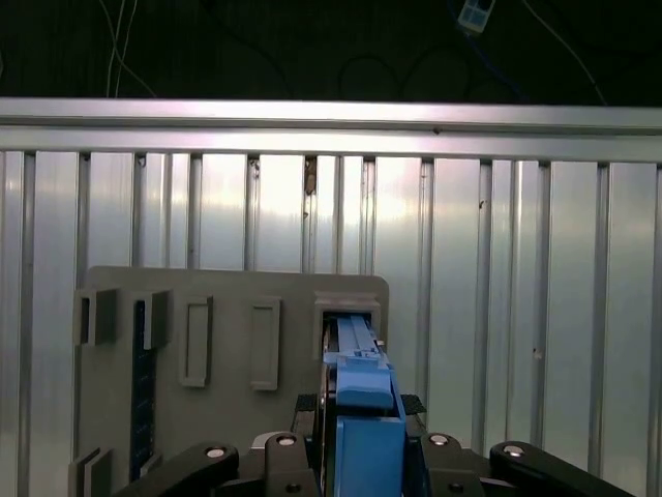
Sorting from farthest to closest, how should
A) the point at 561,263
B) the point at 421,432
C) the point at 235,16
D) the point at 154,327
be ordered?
the point at 235,16 → the point at 561,263 → the point at 154,327 → the point at 421,432

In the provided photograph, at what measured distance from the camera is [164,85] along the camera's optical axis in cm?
113.2

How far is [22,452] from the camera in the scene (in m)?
0.288

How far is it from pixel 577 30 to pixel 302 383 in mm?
1278

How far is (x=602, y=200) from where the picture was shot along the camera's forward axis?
0.915 ft

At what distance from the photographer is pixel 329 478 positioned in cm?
13.0

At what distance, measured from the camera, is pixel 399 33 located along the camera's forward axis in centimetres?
110.5

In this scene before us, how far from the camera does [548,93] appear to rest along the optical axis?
1099 mm

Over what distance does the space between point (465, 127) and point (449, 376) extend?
0.560 ft

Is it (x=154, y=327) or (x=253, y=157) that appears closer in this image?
(x=154, y=327)

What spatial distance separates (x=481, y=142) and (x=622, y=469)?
0.795 feet

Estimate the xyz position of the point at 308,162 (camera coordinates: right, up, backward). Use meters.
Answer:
(-0.014, 0.065, -0.287)

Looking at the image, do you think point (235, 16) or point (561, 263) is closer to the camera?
point (561, 263)

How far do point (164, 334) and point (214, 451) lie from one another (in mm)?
176

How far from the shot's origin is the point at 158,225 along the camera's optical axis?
28.5cm

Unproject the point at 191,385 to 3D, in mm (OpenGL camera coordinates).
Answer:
(-89, -85, -265)

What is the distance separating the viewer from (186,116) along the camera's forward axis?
0.282 metres

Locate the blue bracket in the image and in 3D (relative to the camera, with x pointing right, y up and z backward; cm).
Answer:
(362,398), at (1.1, -4.6, -13.2)
